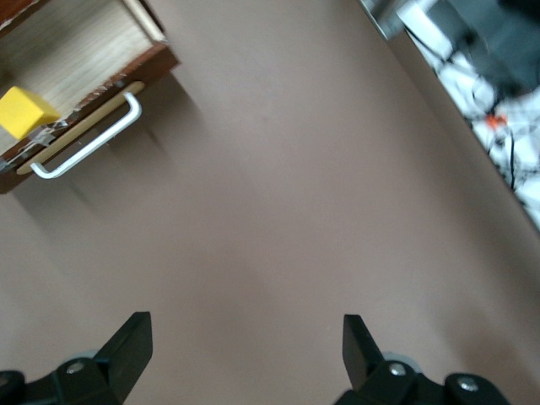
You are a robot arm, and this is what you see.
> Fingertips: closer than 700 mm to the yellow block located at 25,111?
yes
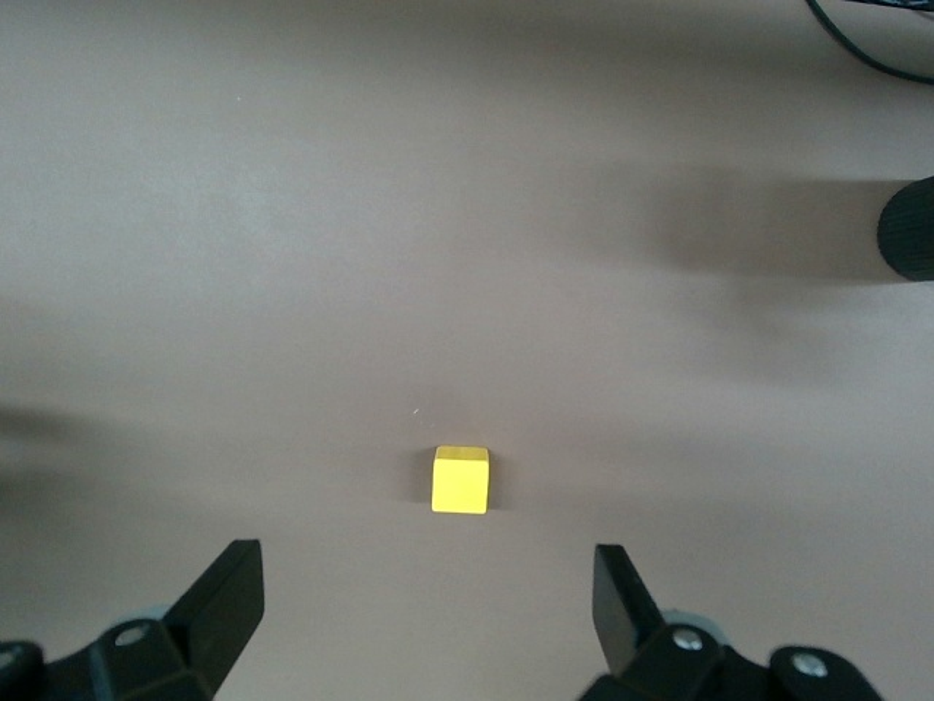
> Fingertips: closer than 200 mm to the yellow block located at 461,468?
no
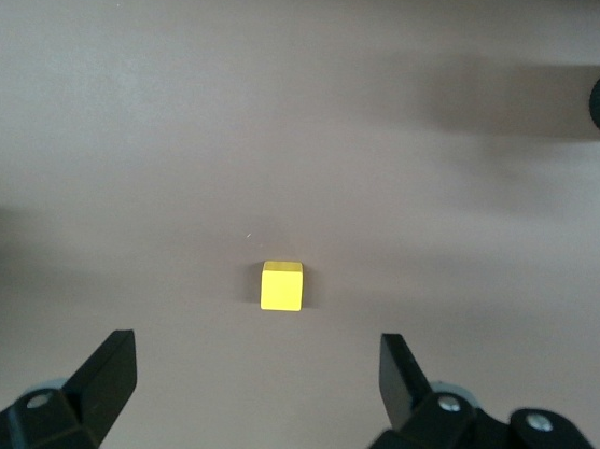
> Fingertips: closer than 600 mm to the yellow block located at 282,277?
yes
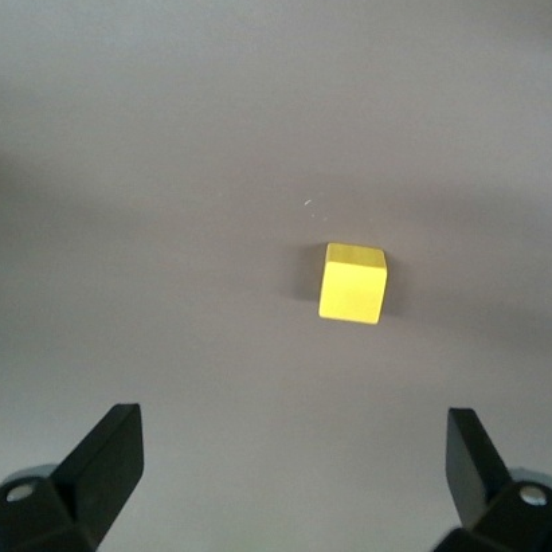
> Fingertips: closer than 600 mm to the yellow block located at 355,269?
yes
